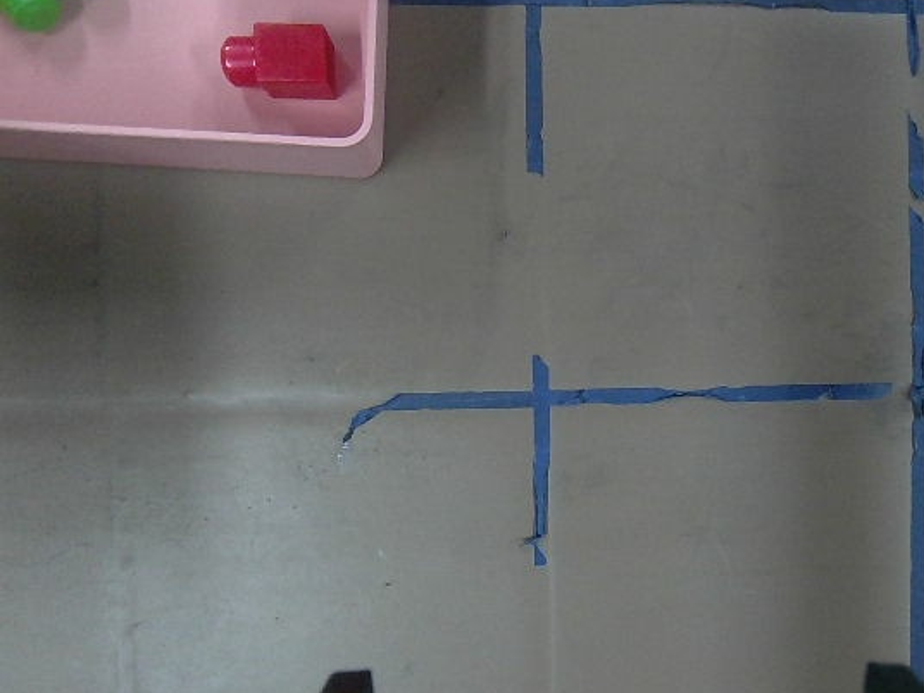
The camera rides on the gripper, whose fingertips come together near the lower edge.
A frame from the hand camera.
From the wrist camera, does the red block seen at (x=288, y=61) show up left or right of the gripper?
Left

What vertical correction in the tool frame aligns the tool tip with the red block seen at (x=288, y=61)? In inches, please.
Up: 8.2 in

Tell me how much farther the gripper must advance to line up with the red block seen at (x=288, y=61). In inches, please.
11.9 in

